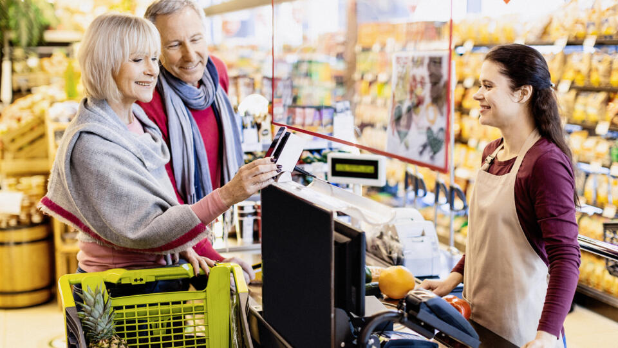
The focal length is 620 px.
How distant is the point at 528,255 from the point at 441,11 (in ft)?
3.06

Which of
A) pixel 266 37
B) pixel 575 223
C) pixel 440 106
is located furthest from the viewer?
pixel 266 37

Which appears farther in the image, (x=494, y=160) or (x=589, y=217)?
(x=589, y=217)

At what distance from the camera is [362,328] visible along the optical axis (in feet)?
4.17

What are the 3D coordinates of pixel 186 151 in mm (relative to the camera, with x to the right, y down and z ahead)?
(-480, -90, 2447)

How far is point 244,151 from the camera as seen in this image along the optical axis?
13.1 feet

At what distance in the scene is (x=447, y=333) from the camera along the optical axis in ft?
4.42

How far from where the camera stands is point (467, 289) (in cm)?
207

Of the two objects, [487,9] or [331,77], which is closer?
[331,77]

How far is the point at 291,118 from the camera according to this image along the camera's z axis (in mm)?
2148

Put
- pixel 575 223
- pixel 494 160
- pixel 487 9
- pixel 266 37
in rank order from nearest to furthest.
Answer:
pixel 575 223
pixel 494 160
pixel 487 9
pixel 266 37

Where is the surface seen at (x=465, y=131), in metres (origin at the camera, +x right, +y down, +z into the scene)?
(1.64, -0.45, 6.55)

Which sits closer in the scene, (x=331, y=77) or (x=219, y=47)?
(x=331, y=77)

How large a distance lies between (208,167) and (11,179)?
10.1 ft

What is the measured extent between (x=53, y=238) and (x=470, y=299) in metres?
4.03

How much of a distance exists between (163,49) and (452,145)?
358 centimetres

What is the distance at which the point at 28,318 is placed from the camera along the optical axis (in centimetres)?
478

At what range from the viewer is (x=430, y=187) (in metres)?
6.76

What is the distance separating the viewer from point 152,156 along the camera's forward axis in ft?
6.68

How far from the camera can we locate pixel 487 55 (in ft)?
6.33

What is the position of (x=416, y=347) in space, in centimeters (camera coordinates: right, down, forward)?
(26, 42, 152)

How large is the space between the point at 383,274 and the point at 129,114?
101 centimetres

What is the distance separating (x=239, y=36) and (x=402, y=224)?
681 cm
